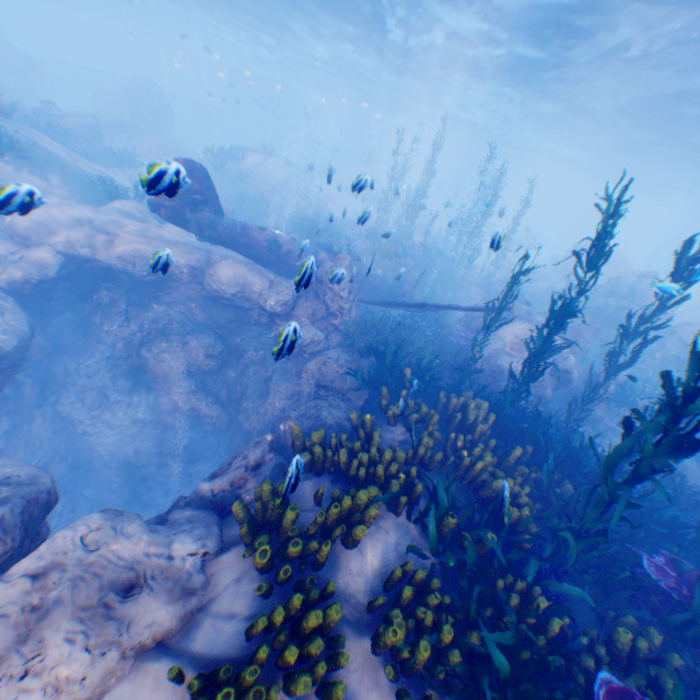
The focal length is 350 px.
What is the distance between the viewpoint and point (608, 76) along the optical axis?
18422 millimetres

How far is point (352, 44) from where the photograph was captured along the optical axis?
27094 mm

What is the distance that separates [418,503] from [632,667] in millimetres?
2937

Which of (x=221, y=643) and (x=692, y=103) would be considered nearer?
(x=221, y=643)

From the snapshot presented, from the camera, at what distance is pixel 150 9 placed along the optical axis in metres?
38.2

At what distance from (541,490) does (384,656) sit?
14.3 feet

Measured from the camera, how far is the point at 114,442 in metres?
12.4

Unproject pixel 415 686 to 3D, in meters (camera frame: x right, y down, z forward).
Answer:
(0.67, 3.48, 3.62)

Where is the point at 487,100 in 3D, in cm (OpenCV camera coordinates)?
(1148, -2091, 2928)

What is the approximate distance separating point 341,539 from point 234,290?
8652 mm

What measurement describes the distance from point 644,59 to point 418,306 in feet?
55.6

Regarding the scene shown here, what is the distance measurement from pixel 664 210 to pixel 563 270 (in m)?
38.1

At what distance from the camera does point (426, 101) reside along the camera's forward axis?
3656cm

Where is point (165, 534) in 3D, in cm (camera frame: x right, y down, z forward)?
(-232, 232, 441)

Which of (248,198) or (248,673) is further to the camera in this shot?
(248,198)

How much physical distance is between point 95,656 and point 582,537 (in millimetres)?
6064

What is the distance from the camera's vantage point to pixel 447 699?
3.29 metres

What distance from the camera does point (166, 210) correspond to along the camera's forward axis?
9.90m

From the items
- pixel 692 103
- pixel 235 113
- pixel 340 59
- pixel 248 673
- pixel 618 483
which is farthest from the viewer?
pixel 235 113

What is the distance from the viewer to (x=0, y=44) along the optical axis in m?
31.4

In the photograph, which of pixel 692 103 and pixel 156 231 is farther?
pixel 692 103

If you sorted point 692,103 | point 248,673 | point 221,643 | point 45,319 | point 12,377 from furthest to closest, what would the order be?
point 692,103
point 45,319
point 12,377
point 221,643
point 248,673

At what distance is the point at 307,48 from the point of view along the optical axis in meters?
32.4
